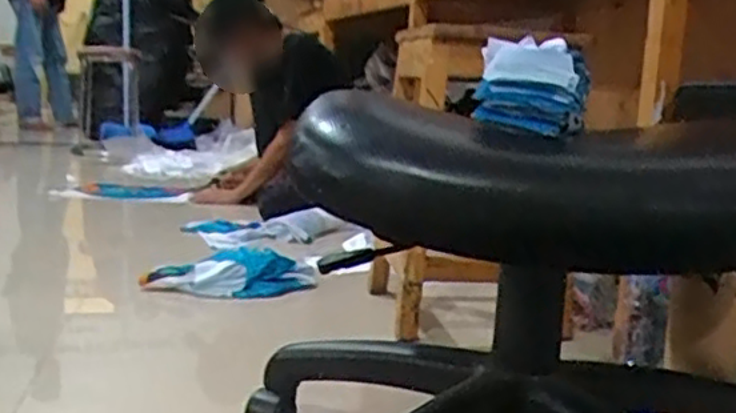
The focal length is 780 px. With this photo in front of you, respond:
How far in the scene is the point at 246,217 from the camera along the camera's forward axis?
2.518 meters

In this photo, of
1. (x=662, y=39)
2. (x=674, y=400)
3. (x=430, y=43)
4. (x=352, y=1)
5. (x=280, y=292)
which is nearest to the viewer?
(x=674, y=400)

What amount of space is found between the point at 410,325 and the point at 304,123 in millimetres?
808

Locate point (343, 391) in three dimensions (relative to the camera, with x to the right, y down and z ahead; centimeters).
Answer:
(-3.2, 23.9, 101.0)

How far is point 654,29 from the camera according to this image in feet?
3.682

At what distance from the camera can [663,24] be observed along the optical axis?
3.676 feet

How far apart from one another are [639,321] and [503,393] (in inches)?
14.21

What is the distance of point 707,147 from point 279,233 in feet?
4.423

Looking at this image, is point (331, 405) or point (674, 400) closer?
point (674, 400)

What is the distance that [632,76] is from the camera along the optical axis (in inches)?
81.56

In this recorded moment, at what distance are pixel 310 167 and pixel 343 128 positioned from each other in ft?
0.125

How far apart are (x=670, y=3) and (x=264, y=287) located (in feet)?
2.942

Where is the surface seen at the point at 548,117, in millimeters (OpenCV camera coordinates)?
(137, -67, 594)

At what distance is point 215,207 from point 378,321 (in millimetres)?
1076

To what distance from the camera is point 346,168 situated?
0.581 meters

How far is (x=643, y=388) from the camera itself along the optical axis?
2.869ft

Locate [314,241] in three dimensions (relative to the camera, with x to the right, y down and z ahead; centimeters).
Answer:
(-14.3, 9.4, 207.3)

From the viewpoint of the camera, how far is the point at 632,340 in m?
1.055

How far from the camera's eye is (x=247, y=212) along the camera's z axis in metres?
2.519

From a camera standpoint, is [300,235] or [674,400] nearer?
[674,400]

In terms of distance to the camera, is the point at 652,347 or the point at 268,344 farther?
the point at 268,344

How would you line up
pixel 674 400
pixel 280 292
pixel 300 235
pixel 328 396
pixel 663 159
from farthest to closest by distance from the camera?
pixel 300 235 → pixel 280 292 → pixel 328 396 → pixel 674 400 → pixel 663 159

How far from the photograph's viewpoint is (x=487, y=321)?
1481 mm
